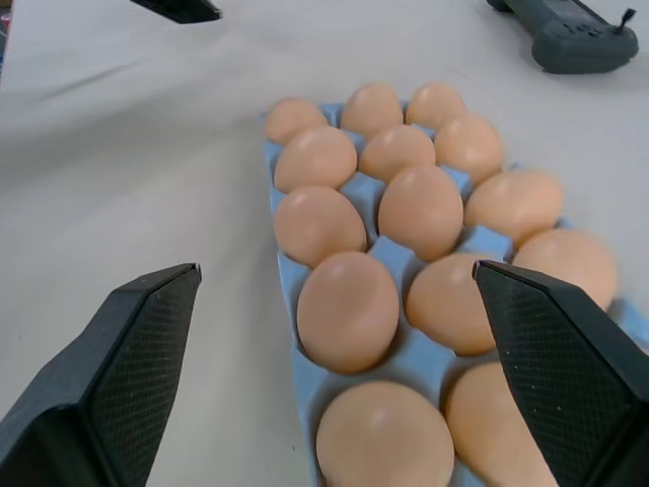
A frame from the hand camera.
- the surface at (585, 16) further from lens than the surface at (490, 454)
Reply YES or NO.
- YES.
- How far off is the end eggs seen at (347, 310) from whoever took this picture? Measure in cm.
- About 14.3 centimetres.
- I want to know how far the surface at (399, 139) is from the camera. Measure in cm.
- About 21.6 centimetres.
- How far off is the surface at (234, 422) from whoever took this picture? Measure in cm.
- About 15.9 centimetres.
